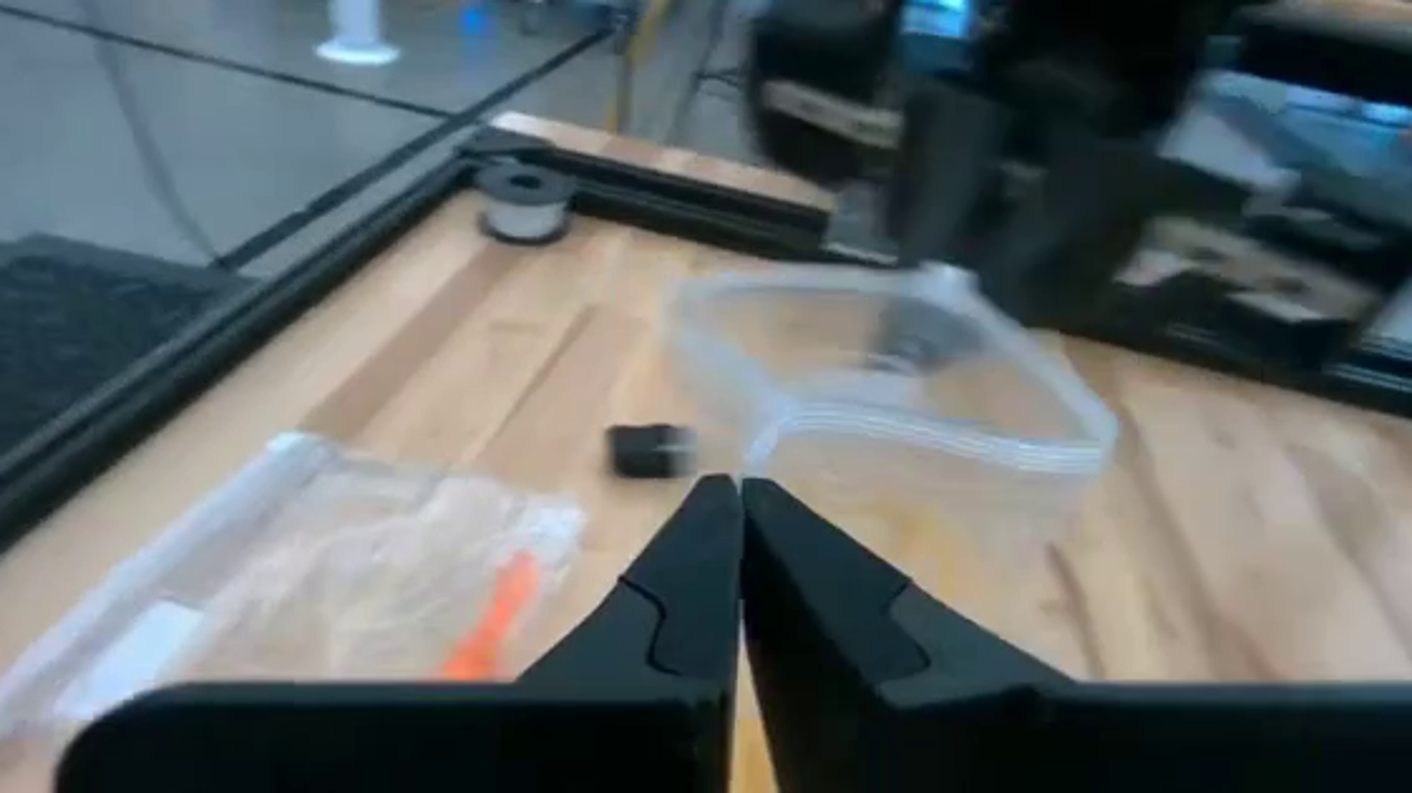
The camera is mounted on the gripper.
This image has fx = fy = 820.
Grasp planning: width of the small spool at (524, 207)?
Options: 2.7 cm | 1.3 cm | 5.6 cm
5.6 cm
